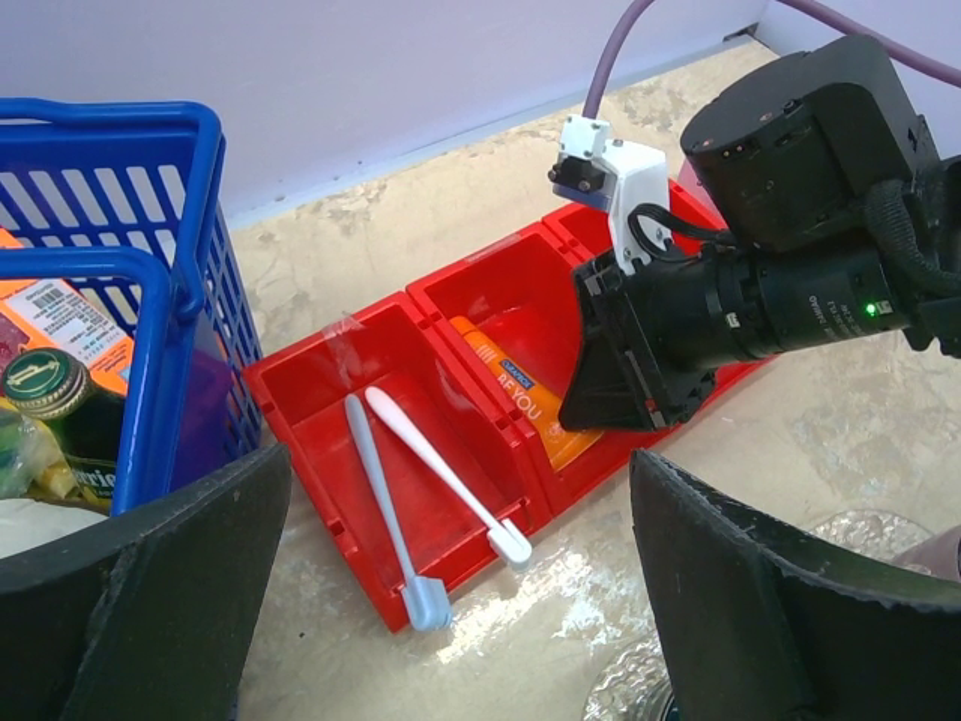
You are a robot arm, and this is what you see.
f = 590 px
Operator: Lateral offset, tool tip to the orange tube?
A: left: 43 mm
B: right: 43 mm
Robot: B
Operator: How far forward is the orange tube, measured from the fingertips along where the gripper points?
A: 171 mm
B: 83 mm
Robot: A
